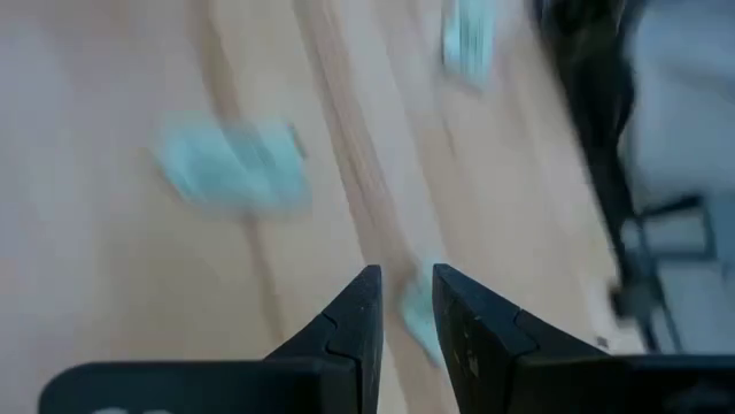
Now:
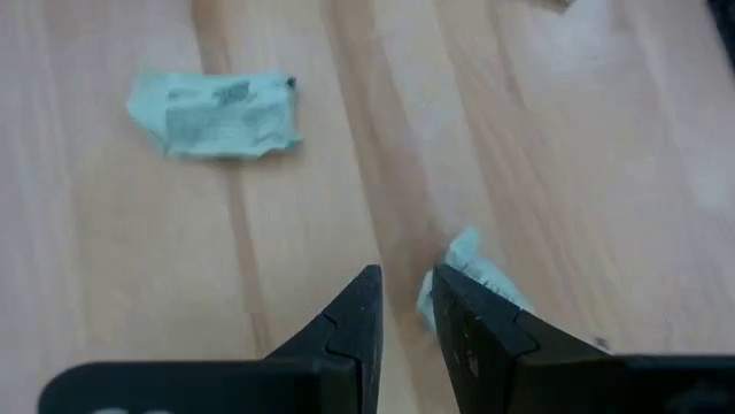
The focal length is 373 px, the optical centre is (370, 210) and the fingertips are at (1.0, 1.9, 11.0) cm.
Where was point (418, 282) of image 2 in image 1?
[398, 302]
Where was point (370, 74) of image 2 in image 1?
[351, 128]
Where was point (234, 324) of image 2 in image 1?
[257, 335]
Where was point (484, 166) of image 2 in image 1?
[436, 209]
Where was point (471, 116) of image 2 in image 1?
[426, 171]
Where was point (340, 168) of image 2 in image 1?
[334, 207]
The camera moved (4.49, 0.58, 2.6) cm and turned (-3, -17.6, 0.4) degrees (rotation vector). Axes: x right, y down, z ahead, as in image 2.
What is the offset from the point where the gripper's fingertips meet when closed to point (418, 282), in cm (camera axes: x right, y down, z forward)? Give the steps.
In image 1: (398, 302)
Lens distortion: small
Corrected for the turn = (398, 302) rotated by (3, 17.6, -0.4) degrees = (519, 287)
Shift in x = 519 - 418 = 101 px
Pixels from centre = 519 - 370 = 149 px
Depth = (focal length × move right - pixels from centre × move ahead) / shift = (373 × 4.49 - 149 × 2.6) / 101 = (1674.77 - 387.4) / 101 = 1287.37 / 101 = 12.7 cm
Right of the camera = (x - centre x) × depth / focal length = (418 - 370) × 12.7 / 373 = 1.6 cm
Down from the camera = (y - centre y) × depth / focal length = (282 - 210) × 12.7 / 373 = 2.5 cm
From the fingertips = (right, down, depth) - fingertips = (1.6, 2.5, 12.7) - (1.0, 1.9, 11.0) = (0.6, 0.6, 1.7) cm
Between the fingers? maybe
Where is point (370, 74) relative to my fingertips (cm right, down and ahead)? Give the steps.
In image 1: (351, 128)
Lens distortion: small
Corrected for the turn = (351, 128) rotated by (3, 17.6, -0.4) degrees = (468, 104)
Shift in x = 468 - 370 = 98 px
Pixels from centre = 468 - 370 = 98 px
Depth = (focal length × move right - pixels from centre × move ahead) / shift = (373 × 4.49 - 98 × 2.6) / 98 = (1674.77 - 254.8) / 98 = 1419.97 / 98 = 14.5 cm
Right of the camera = (x - centre x) × depth / focal length = (370 - 370) × 14.5 / 373 = 0.0 cm
Down from the camera = (y - centre y) × depth / focal length = (74 - 210) × 14.5 / 373 = -5.3 cm
From the fingertips = (right, down, depth) - fingertips = (0.0, -5.3, 14.5) - (1.0, 1.9, 11.0) = (-1.0, -7.2, 3.5) cm
Between the fingers? no
